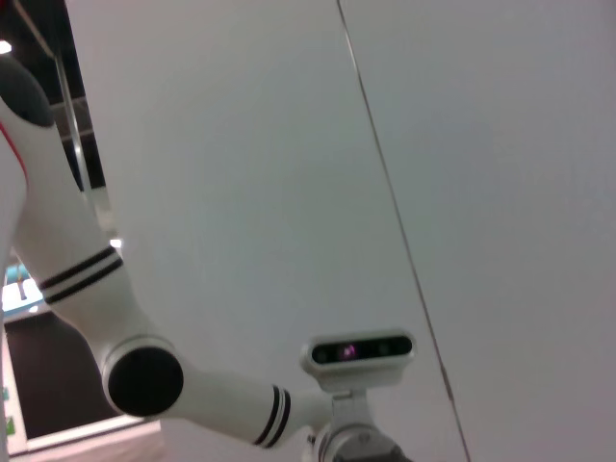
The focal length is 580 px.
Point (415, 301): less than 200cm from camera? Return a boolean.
true
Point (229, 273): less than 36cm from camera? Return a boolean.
false
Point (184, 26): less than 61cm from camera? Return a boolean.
false
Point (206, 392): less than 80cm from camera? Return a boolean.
true
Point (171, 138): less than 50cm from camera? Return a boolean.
false
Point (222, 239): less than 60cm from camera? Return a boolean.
false
